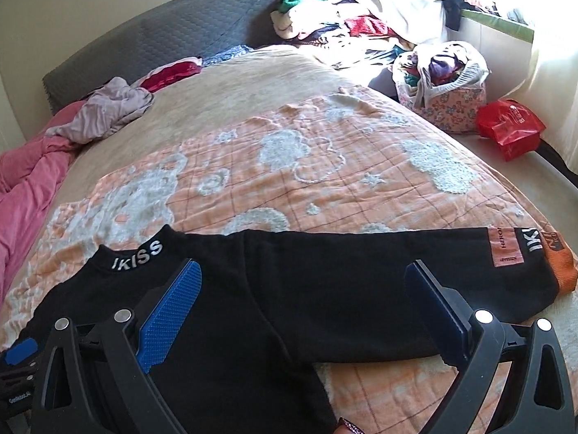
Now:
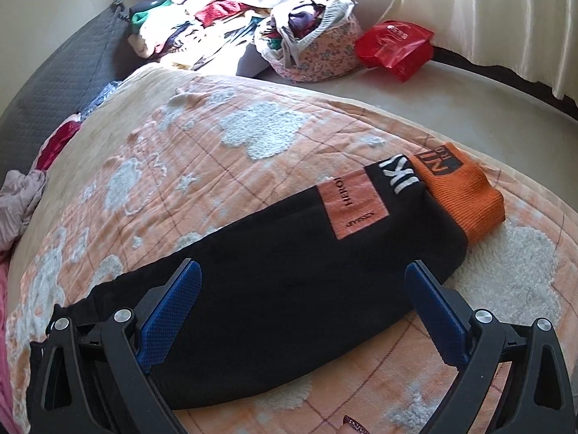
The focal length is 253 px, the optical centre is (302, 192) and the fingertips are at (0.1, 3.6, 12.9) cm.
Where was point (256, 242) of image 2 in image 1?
[446, 248]
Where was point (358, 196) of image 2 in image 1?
[509, 244]
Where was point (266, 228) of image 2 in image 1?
[453, 242]
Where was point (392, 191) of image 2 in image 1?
[527, 249]
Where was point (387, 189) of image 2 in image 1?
[524, 246]
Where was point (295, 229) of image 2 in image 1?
[474, 249]
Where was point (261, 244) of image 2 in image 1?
[450, 251]
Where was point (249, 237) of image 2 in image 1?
[441, 243]
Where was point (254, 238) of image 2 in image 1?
[446, 246]
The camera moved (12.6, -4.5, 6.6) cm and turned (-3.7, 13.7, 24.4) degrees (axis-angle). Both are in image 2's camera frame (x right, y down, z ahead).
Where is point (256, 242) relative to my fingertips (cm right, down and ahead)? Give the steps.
Same point in image 1: (446, 248)
Lens distortion: too large to triangulate
Estimated depth ≈ 17.4 cm
Right of the camera = (x − centre x) × depth ÷ focal length = (256 − 302) × 17.4 ÷ 253 = -3.2 cm
Down from the camera = (y − centre y) × depth ÷ focal length = (242 − 192) × 17.4 ÷ 253 = 3.4 cm
From the fingertips = (right, down, depth) − fingertips = (-3.2, 3.4, 17.4) − (0.1, 3.6, 12.9) = (-3.3, -0.2, 4.5) cm
Between the fingers? no
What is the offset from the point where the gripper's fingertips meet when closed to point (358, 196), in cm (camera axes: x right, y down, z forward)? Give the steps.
Same point in image 1: (509, 244)
Lens distortion: too large to triangulate
Estimated depth ≈ 17.5 cm
Right of the camera = (x − centre x) × depth ÷ focal length = (358 − 302) × 17.5 ÷ 253 = 3.9 cm
Down from the camera = (y − centre y) × depth ÷ focal length = (196 − 192) × 17.5 ÷ 253 = 0.3 cm
From the fingertips = (right, down, depth) − fingertips = (3.9, 0.3, 17.5) − (0.1, 3.6, 12.9) = (3.8, -3.3, 4.6) cm
Between the fingers? no
